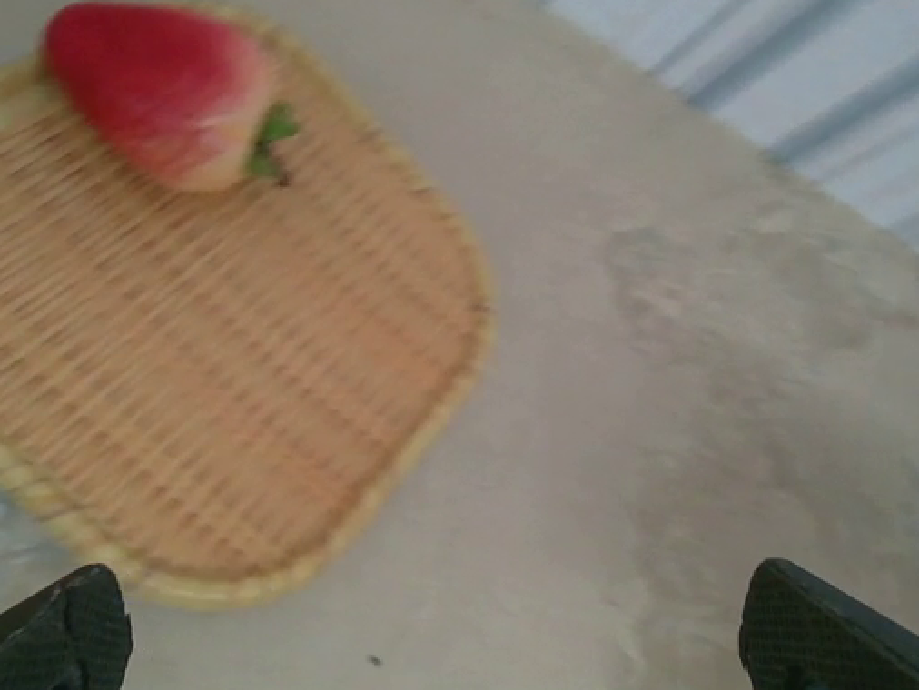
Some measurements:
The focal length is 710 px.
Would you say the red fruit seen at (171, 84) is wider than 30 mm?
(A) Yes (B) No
(A) Yes

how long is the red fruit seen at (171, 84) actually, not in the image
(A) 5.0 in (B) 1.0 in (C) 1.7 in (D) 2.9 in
(D) 2.9 in

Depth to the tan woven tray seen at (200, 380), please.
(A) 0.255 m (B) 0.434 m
(A) 0.255 m

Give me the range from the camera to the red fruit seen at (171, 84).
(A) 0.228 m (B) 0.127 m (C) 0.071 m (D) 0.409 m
(A) 0.228 m

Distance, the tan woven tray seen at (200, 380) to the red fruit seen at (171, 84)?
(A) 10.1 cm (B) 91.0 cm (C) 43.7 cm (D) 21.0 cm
(A) 10.1 cm

